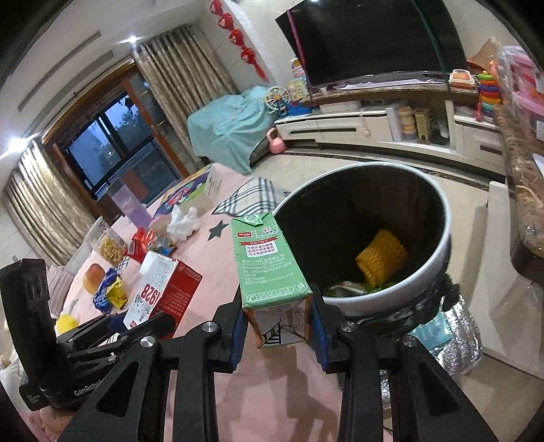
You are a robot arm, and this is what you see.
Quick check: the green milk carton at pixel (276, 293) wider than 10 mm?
yes
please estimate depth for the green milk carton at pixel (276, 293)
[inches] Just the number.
4
